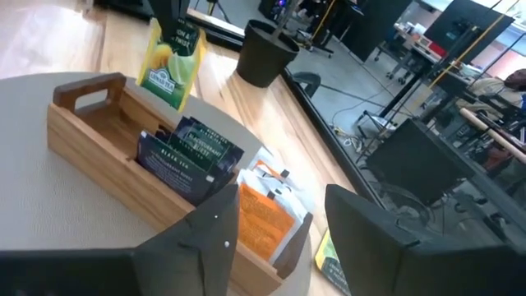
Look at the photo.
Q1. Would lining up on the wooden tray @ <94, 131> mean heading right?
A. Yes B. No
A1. B

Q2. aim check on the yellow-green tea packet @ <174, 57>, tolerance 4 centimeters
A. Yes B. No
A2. B

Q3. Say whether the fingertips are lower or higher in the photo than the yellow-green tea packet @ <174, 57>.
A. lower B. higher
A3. A

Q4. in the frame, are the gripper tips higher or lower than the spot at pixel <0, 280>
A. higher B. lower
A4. A

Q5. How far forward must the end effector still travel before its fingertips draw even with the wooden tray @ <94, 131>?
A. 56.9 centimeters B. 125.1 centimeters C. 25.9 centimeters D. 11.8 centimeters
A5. D

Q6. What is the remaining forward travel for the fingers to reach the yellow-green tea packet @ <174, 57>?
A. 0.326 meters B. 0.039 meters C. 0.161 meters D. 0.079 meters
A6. C

